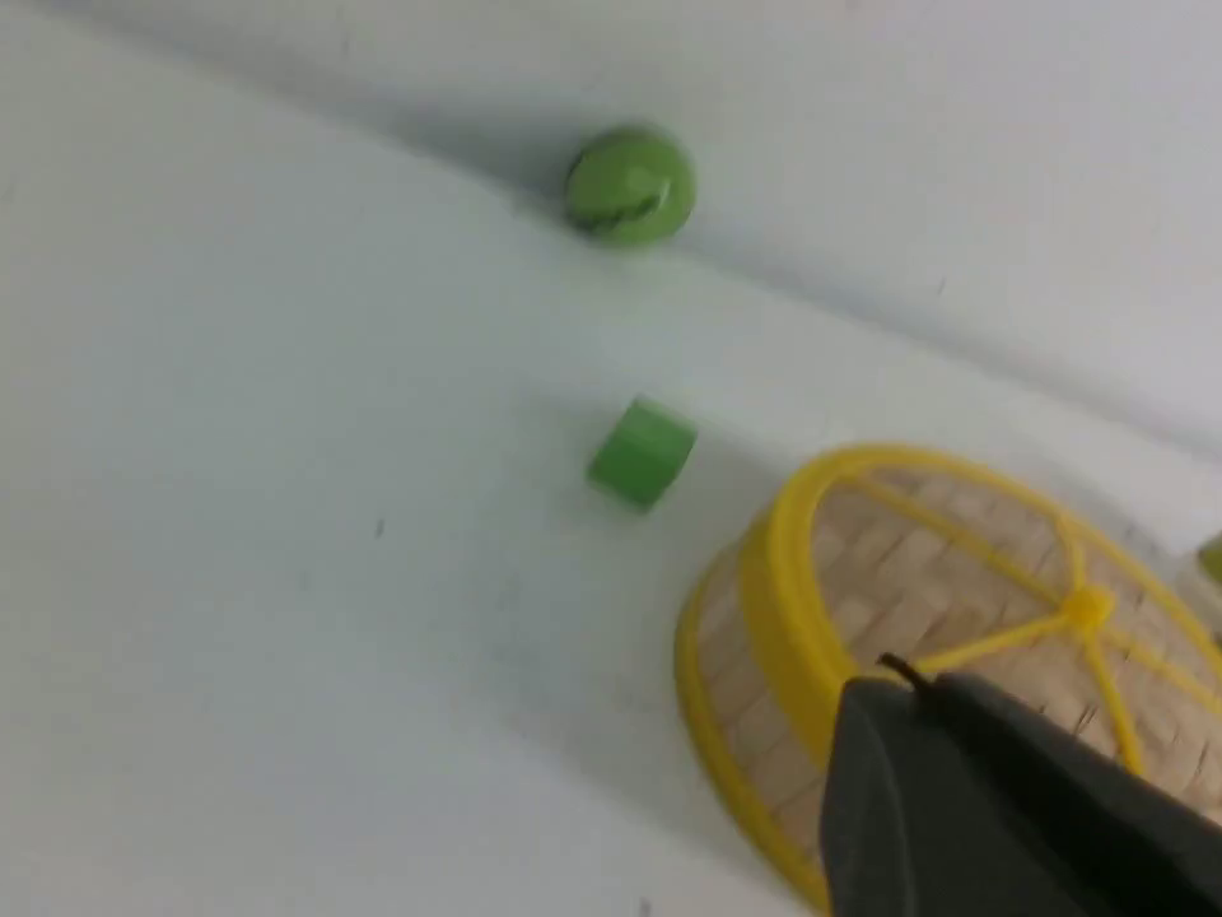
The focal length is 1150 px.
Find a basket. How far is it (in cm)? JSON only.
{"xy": [751, 726], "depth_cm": 45.8}
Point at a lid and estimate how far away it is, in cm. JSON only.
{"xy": [980, 587], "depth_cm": 46.1}
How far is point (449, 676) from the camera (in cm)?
46.6
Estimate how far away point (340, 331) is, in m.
0.600
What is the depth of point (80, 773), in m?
0.376
